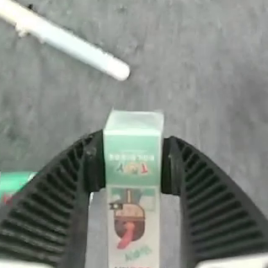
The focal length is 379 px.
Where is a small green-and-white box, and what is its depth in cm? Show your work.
Position in the image: (131, 174)
Endpoints: (106, 197), (159, 199)
Size in pixels = sqrt((159 - 106)^2 + (199 - 197)^2) = 53 px
Actual size ≈ 1.8 cm
Depth = focal length * actual size / size in pixels = 379 * 1.8 / 53 = 12.9 cm
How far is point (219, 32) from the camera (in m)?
0.288
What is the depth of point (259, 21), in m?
0.294
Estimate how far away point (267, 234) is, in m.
0.088
